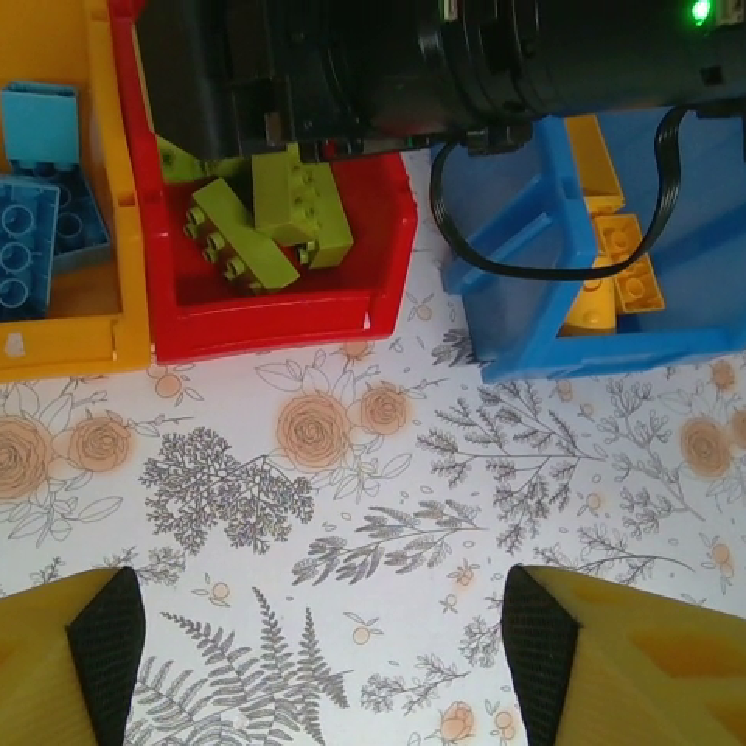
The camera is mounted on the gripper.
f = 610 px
If the left half of the photo were blacked out, could you still see the part of the blue bin at (729, 255)? Format: JSON
Answer: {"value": "yes"}
Would a person facing the camera need to reach to their right to get the lime green lego at (246, 255)? Format: JSON
Answer: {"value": "yes"}
